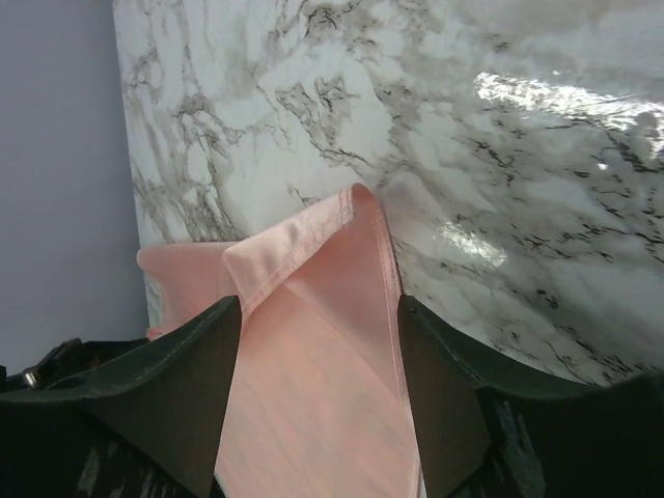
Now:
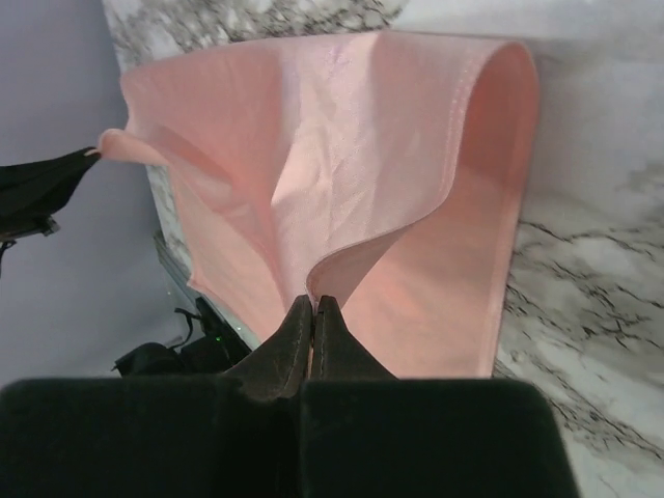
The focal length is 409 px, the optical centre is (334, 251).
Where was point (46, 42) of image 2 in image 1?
[73, 179]
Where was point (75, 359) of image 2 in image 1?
hidden
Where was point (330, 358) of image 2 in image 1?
on the gripper
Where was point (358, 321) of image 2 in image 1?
out of view
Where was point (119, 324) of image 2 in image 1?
hidden
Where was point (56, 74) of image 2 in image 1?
[76, 204]
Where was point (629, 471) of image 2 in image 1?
out of view
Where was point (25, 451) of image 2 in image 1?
on the gripper
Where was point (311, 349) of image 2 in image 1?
on the gripper
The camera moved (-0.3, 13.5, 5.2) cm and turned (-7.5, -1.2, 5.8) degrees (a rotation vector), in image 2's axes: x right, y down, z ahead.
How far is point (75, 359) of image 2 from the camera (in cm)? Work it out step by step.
Same point in image 1: hidden, so can't triangulate
Depth ≈ 80.2 cm
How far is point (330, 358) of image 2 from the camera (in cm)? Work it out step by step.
Same point in image 1: it moves with the camera, so can't triangulate
Depth ≈ 8.8 cm
